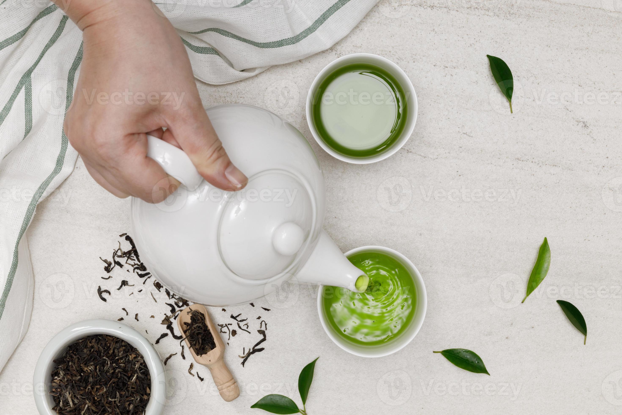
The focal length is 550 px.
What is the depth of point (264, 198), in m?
0.36
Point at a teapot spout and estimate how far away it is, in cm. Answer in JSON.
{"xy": [331, 267], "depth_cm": 41.8}
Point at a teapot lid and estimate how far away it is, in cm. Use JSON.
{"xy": [267, 226], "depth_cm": 35.8}
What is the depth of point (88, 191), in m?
0.55
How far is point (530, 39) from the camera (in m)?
0.57
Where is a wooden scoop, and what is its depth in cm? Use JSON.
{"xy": [211, 355], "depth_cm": 51.2}
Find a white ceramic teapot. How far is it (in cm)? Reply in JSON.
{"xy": [245, 218], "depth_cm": 35.6}
